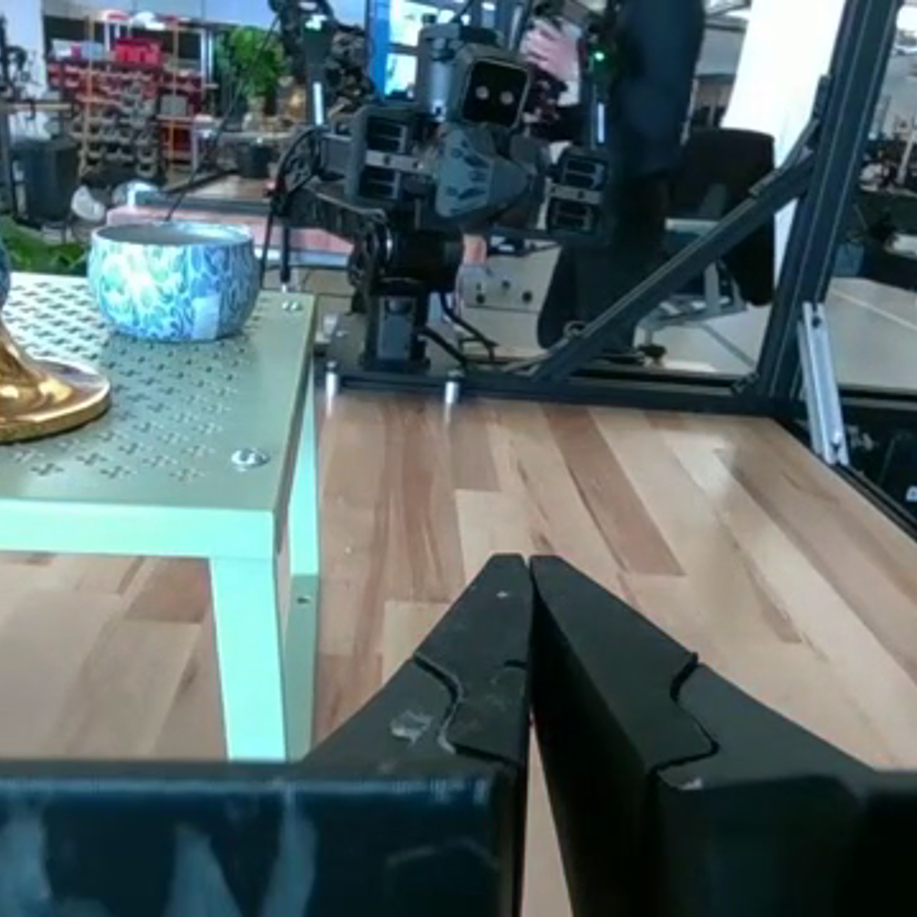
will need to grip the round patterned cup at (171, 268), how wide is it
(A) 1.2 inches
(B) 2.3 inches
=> B
